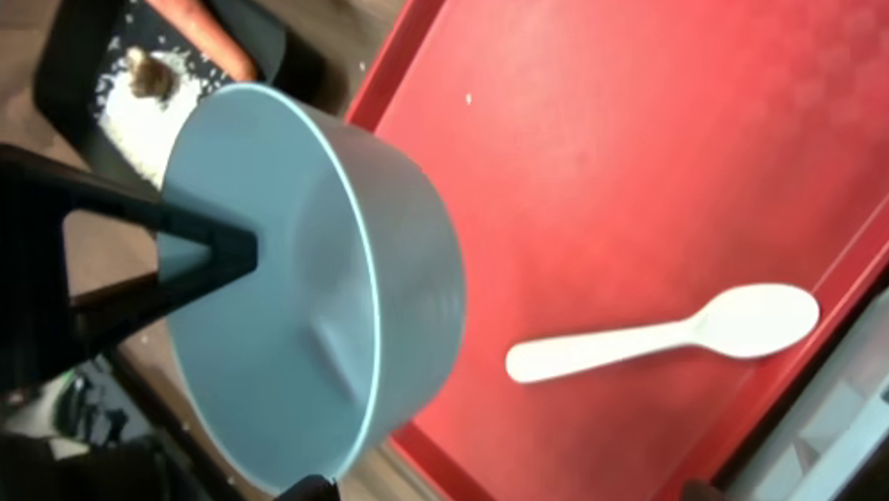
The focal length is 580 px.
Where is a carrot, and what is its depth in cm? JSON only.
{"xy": [225, 47], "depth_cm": 41.8}
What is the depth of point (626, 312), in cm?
30.4
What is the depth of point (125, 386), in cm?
47.0
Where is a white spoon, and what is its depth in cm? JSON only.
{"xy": [759, 318], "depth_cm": 26.7}
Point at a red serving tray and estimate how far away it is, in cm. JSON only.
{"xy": [688, 134], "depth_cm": 29.3}
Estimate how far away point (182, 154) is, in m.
0.19
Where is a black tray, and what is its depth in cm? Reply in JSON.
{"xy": [102, 16], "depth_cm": 50.1}
